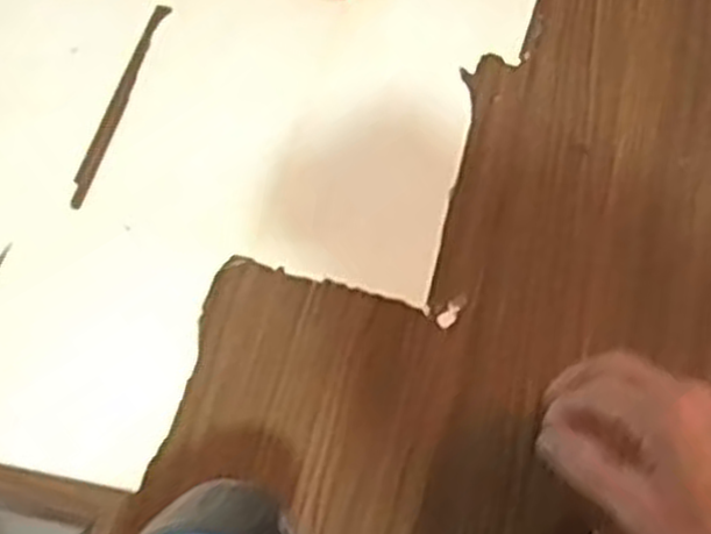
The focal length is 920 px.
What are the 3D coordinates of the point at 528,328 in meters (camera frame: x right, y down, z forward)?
(0.109, 0.039, 0.574)

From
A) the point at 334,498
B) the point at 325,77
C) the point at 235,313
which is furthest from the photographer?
the point at 325,77

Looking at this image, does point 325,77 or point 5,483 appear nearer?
point 5,483

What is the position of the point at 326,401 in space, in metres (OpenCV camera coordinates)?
(-0.016, 0.080, 0.560)

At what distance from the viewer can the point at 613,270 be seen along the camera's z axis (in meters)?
0.59

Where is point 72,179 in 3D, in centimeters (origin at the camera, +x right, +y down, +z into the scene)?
(-18.0, -5.7, 63.9)

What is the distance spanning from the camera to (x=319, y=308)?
0.59 metres

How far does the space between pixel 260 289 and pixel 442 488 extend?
168 mm

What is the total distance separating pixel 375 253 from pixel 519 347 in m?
0.11

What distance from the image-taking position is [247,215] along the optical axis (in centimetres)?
61.7

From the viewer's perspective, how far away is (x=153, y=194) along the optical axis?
62.9 cm

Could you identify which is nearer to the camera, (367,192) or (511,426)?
(511,426)

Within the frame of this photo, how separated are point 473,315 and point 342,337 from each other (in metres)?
0.08

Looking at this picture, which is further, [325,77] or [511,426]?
[325,77]

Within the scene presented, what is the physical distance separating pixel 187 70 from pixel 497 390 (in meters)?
0.32

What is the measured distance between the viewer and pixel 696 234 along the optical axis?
0.59 m

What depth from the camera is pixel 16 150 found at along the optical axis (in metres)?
0.65

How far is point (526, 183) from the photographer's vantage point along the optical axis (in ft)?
2.03

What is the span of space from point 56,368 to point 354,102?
25.8 centimetres

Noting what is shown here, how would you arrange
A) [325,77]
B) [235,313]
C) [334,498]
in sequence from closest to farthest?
[334,498] → [235,313] → [325,77]

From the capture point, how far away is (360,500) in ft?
1.74

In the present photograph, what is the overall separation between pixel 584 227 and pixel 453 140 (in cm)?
11.0

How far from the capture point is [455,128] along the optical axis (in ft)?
2.11
